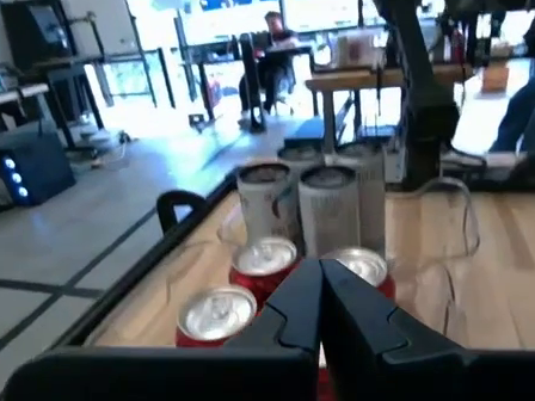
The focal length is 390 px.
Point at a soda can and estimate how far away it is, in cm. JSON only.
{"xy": [326, 182], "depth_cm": 37.7}
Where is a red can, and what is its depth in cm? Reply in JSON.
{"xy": [265, 259], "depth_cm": 31.7}
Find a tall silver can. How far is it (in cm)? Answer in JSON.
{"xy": [361, 153], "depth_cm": 43.0}
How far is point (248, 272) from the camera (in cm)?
30.5
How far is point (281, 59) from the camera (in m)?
3.794
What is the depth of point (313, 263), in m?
0.101
